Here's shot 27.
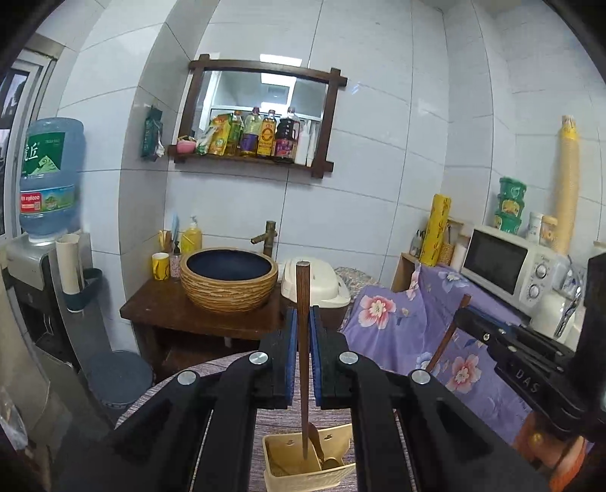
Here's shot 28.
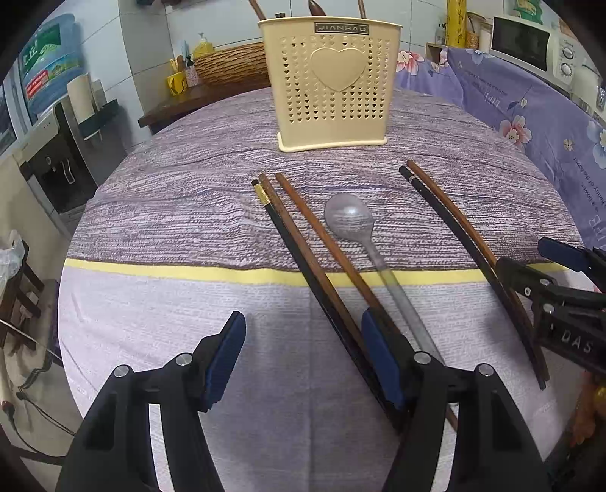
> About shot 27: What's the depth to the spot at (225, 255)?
The camera is 99.4 cm from the spot at (225, 255).
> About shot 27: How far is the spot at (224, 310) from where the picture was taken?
The depth is 74.0 cm.
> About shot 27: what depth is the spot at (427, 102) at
Around 99.9 cm.
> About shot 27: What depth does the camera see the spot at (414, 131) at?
Close to 104.9 cm.
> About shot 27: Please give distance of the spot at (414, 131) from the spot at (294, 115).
Straight line: 69.0 cm.
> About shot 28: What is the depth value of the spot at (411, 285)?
Roughly 13.7 cm from the viewpoint.
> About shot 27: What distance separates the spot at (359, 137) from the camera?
Looks like 103.0 cm.
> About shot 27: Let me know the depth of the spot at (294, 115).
86.9 cm.
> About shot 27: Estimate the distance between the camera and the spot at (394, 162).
About 109.3 cm.
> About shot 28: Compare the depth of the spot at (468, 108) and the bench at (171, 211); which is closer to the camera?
The bench at (171, 211) is in front.
